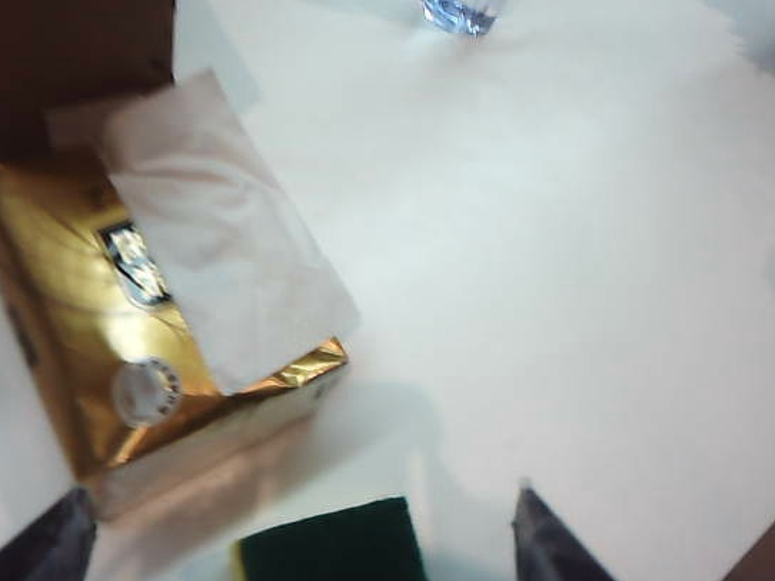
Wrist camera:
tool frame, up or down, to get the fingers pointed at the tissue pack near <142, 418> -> For pointing at the tissue pack near <142, 418>, the required vertical shift in the gripper's frame is down.
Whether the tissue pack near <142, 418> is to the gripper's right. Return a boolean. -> false
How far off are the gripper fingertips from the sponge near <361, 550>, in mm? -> The fingertips are 171 millimeters from the sponge near <361, 550>.
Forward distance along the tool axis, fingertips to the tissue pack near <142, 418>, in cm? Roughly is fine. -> About 10 centimeters.
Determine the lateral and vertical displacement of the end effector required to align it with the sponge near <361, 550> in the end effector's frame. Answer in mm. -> Aligning the claw with the sponge near <361, 550> in the end effector's frame takes 7 millimeters to the right and 140 millimeters down.
